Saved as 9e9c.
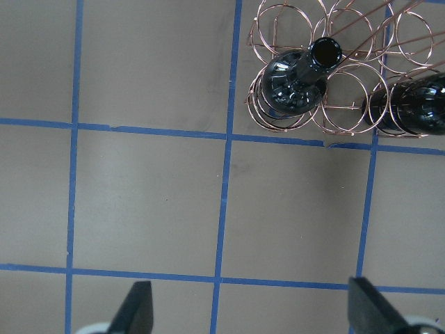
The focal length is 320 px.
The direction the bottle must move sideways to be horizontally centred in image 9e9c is left.
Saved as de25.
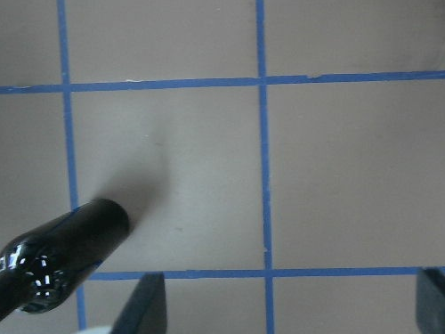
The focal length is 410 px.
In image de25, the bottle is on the left.
